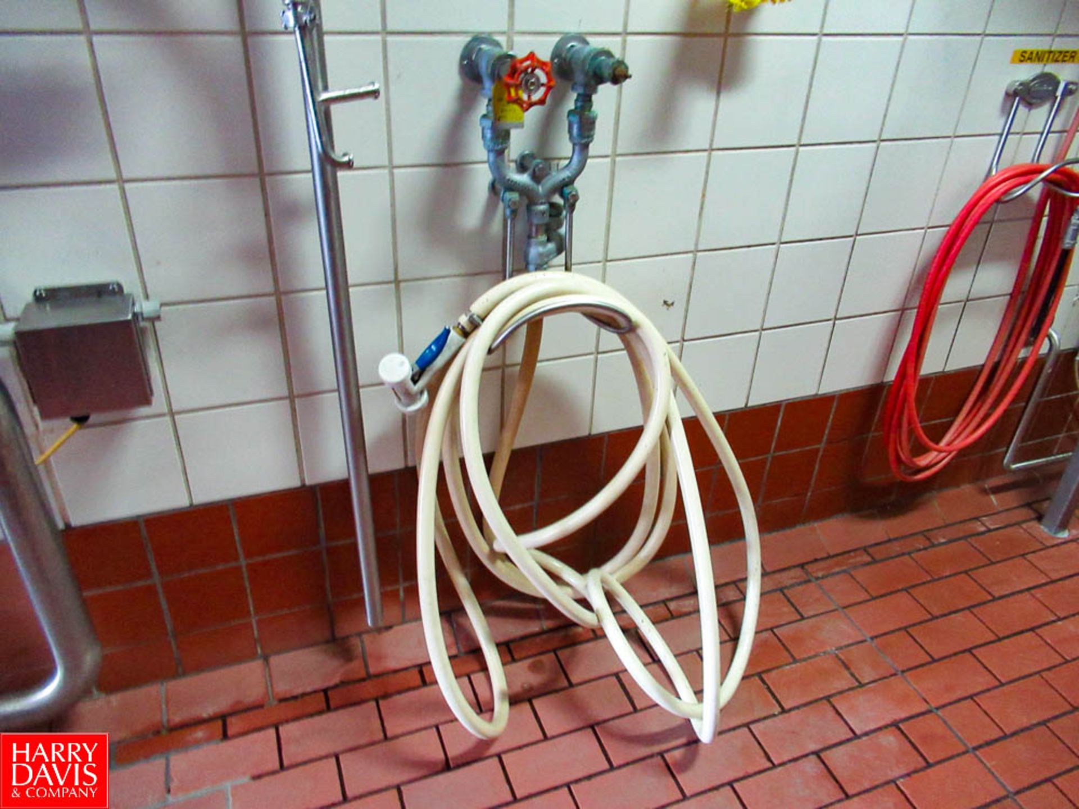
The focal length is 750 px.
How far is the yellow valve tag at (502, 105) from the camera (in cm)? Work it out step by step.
Edge pixels: (492, 88), (523, 126)
Actual size ≈ 6.8 cm
Size in pixels = √((523 - 492)² + (126 - 88)²) = 49 px
Depth = focal length · actual size / size in pixels = 750 · 6.8 / 49 = 104.1 cm
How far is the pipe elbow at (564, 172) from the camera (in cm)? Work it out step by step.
Edge pixels: (588, 145), (544, 198)
Actual size ≈ 10.5 cm
Size in pixels = √((588 - 544)² + (198 - 145)²) = 69 px
Depth = focal length · actual size / size in pixels = 750 · 10.5 / 69 = 114.1 cm
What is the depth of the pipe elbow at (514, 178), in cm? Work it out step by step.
Edge pixels: (488, 169), (549, 169)
Actual size ≈ 9.0 cm
Size in pixels = 549 - 488 = 61 px
Depth = focal length · actual size / size in pixels = 750 · 9.0 / 61 = 110.7 cm
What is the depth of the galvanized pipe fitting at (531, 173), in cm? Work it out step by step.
Edge pixels: (570, 33), (568, 268)
Actual size ≈ 34.6 cm
Size in pixels = √((570 - 568)² + (268 - 33)²) = 235 px
Depth = focal length · actual size / size in pixels = 750 · 34.6 / 235 = 110.4 cm
